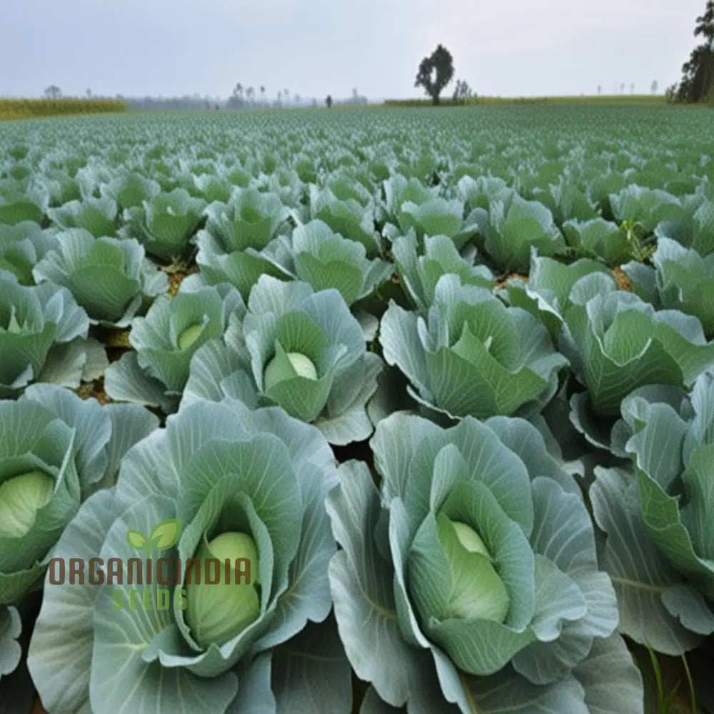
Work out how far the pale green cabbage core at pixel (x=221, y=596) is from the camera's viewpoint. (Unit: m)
Around 1.265 metres.

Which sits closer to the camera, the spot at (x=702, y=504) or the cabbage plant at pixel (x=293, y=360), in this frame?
That would be the spot at (x=702, y=504).

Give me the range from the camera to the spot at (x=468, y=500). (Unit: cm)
I'd say 134.0 centimetres.

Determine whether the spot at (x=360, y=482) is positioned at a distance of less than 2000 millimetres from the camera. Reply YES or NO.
YES.

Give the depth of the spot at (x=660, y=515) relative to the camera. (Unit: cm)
About 141.4 centimetres.

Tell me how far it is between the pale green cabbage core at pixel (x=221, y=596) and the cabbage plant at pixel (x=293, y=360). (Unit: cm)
That's roughly 64.3 centimetres.

